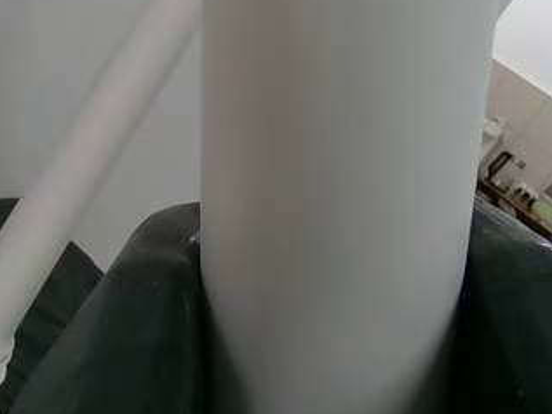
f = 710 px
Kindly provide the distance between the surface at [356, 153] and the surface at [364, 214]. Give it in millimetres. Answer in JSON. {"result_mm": 6}
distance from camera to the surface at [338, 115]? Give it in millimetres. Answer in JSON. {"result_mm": 62}
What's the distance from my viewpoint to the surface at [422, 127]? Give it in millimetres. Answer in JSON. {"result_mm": 64}
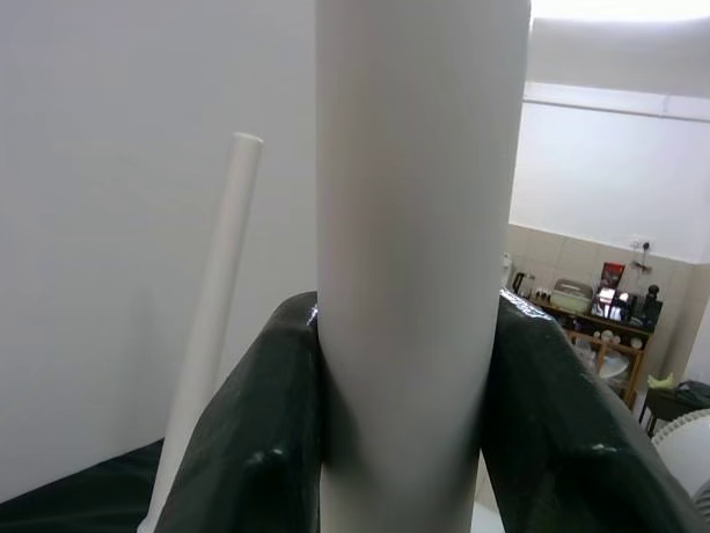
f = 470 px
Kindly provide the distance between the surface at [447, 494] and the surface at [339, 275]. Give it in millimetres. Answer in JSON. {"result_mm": 39}
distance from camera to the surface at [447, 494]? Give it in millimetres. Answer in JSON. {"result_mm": 74}
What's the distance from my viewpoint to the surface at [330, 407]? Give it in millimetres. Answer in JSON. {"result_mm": 72}
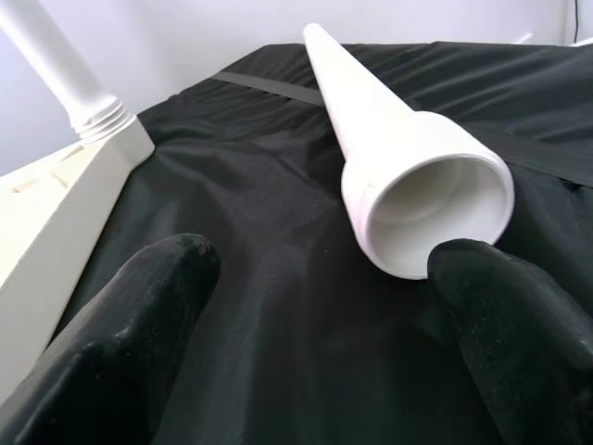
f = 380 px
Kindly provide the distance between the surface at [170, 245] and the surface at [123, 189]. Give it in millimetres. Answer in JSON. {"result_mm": 291}
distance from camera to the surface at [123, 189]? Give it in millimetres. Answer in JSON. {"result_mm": 342}
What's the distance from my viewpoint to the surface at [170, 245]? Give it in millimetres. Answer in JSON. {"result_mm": 83}
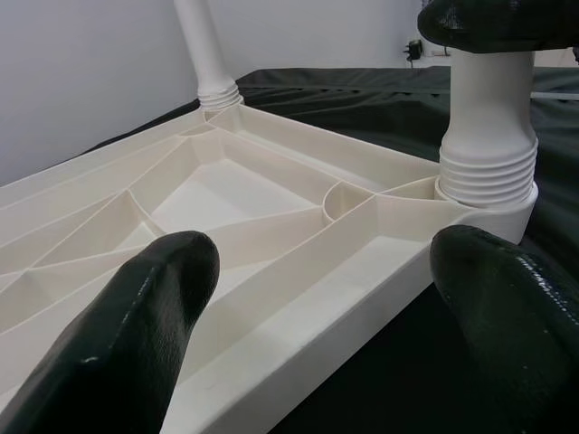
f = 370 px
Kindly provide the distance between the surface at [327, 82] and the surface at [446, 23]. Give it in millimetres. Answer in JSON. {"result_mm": 463}
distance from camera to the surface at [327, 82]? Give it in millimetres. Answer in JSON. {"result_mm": 595}
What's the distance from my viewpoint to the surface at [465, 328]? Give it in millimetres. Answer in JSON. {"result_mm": 87}
